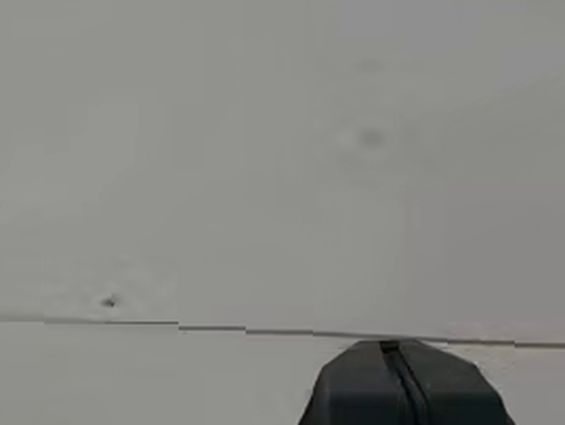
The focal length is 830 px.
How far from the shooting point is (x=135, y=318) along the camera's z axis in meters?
0.23

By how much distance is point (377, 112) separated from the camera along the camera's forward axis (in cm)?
29.9

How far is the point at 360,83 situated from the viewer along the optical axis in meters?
0.32

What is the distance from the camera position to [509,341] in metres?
0.20

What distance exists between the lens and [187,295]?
0.23 meters
